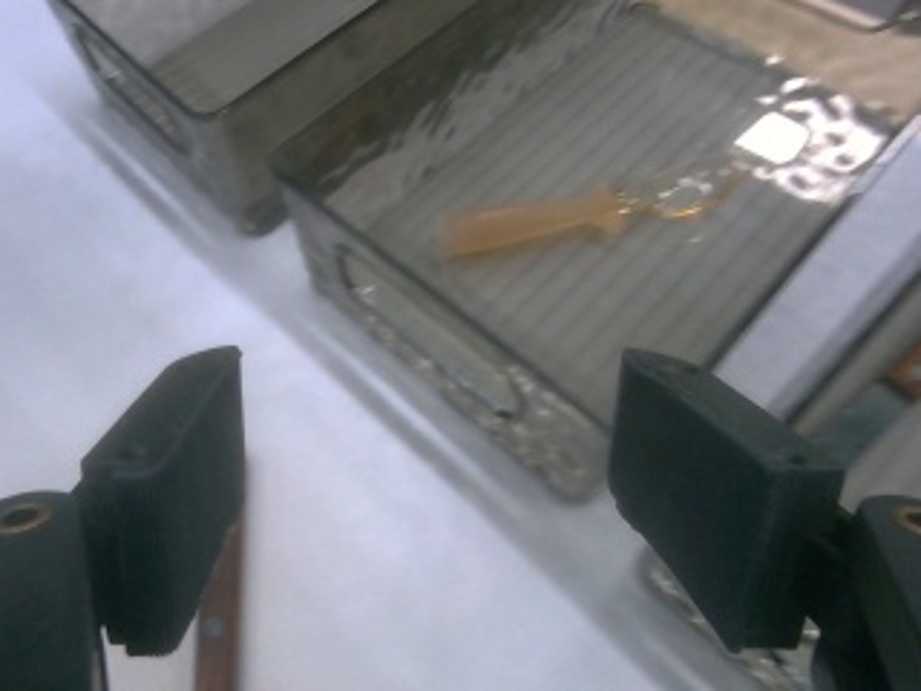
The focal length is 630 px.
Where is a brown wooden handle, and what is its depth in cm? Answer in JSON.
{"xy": [487, 228], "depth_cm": 26.6}
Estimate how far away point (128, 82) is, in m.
0.288
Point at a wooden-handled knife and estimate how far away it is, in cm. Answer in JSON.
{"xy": [919, 369], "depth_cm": 22.7}
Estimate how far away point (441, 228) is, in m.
0.289
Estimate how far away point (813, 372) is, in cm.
24.4
